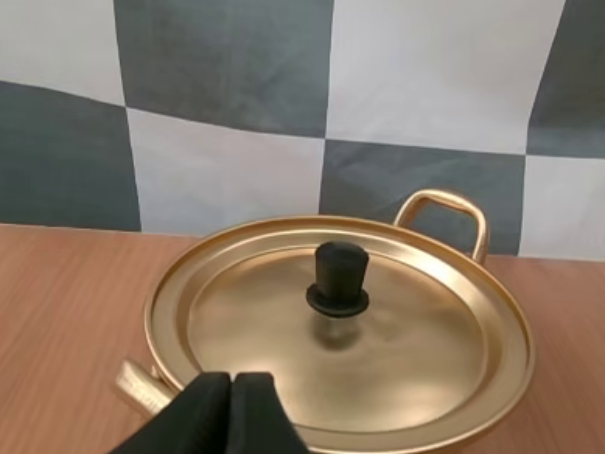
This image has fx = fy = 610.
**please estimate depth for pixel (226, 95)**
17.4 in

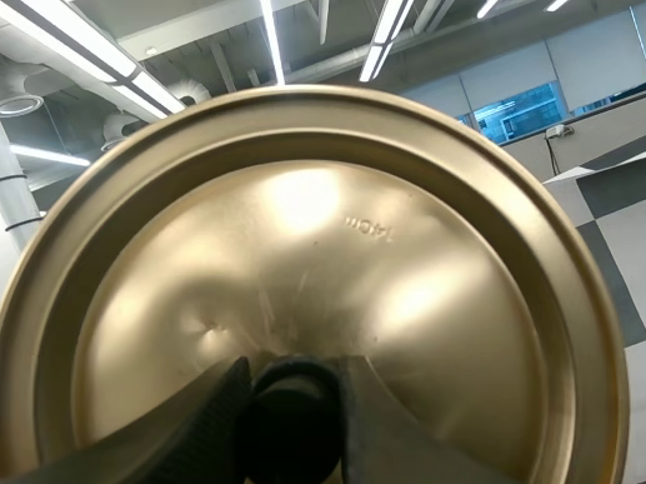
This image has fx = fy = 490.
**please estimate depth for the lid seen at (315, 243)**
5.8 in

